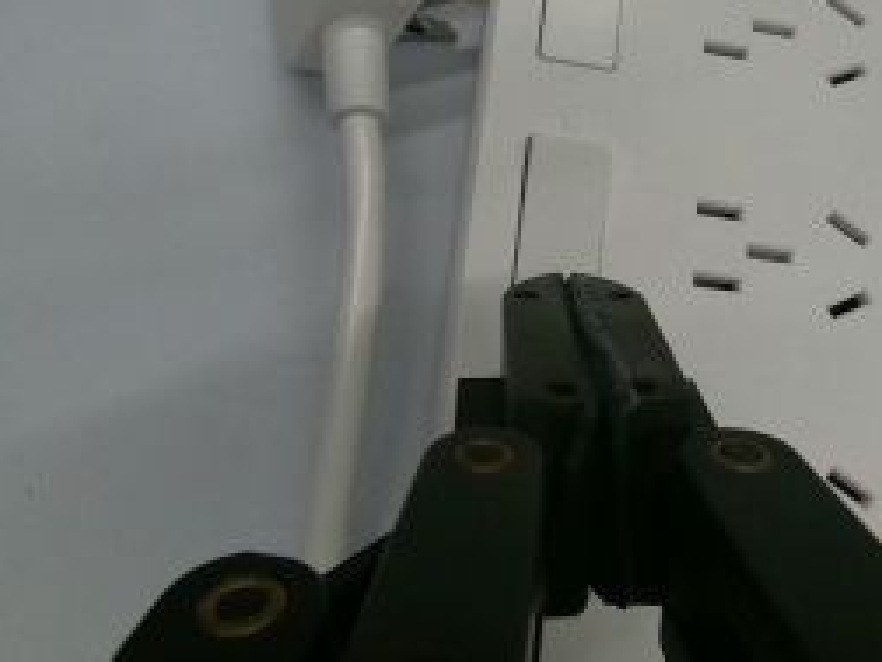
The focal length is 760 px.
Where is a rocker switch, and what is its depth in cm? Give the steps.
Pixel: (561, 201)
Endpoints: (523, 206), (607, 214)
Size in pixels = √((607 - 523)² + (214 - 206)²) = 84 px
Real size ≈ 1.4 cm
Distance from the camera = focal length × real size / size in pixels = 760 × 1.4 / 84 = 12.7 cm
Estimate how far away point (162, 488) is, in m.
0.131
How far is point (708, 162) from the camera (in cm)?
13.1
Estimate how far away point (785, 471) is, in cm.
7.2
